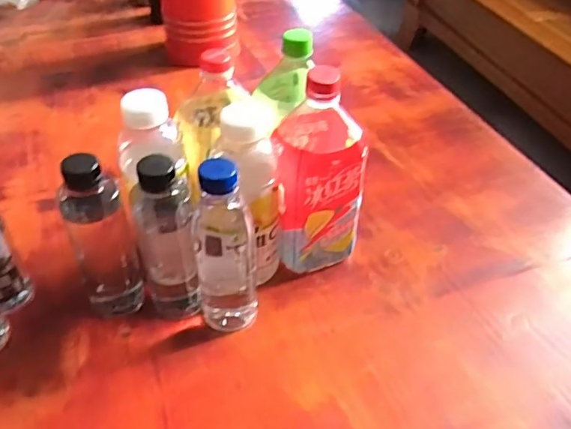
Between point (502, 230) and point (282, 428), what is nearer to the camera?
point (282, 428)

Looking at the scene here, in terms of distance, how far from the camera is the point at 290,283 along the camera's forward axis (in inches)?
22.68

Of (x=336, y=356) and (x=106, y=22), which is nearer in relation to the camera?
(x=336, y=356)

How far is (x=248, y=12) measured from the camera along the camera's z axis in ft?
3.625

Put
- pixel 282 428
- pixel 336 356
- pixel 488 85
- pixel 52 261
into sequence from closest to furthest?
pixel 282 428 → pixel 336 356 → pixel 52 261 → pixel 488 85

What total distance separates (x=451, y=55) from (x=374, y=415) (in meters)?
1.839

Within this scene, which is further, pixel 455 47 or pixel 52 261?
pixel 455 47

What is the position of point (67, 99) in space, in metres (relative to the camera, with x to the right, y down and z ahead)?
(-0.349, -0.185, 0.851)

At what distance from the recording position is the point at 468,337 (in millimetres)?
523

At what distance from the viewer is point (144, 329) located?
525mm

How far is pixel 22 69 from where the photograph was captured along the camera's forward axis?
0.926 metres

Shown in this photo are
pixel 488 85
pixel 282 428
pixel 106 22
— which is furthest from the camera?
pixel 488 85

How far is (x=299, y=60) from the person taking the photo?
0.538 meters

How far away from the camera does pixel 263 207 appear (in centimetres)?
49.4

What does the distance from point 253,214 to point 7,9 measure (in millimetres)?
922

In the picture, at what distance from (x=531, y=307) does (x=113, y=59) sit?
30.96 inches

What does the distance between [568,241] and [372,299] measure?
25.8cm

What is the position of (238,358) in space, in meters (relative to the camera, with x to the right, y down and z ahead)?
(-0.045, 0.136, 0.504)

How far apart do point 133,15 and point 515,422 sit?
1.021m

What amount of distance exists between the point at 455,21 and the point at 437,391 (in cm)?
177.5

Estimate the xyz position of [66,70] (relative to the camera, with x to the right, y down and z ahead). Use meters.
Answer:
(-0.382, -0.252, 0.925)

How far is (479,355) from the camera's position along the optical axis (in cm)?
50.7

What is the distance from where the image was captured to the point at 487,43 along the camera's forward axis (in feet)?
5.961
